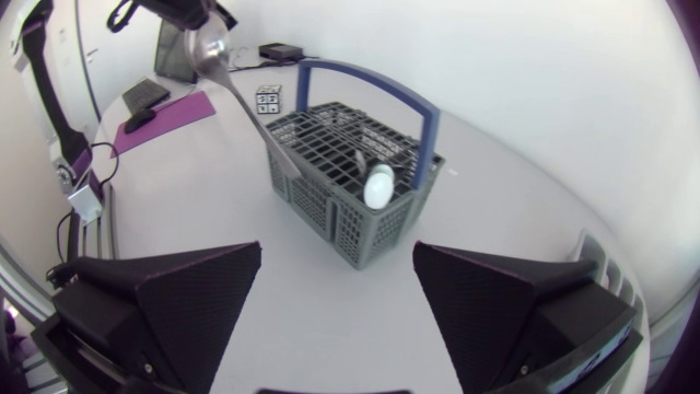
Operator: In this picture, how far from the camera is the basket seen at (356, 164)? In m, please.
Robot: 0.284 m
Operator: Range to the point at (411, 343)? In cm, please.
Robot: 24.1 cm
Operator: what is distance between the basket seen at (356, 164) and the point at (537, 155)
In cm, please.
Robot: 59.4 cm
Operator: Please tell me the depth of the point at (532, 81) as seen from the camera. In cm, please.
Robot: 46.3 cm
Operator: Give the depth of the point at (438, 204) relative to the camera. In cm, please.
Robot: 41.3 cm
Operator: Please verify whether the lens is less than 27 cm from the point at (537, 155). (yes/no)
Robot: No
